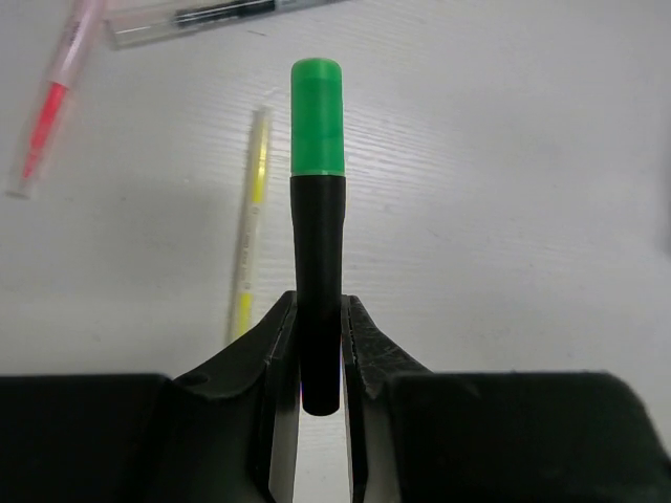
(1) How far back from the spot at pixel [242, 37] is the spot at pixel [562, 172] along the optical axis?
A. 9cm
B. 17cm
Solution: A.
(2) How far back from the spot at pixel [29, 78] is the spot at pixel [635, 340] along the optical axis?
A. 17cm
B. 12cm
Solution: A.
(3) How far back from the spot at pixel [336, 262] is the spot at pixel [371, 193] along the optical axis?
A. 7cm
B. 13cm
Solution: B.
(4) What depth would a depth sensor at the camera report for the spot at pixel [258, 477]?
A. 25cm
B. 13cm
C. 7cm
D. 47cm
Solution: C.
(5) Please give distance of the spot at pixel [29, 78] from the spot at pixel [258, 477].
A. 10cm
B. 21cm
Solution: B.
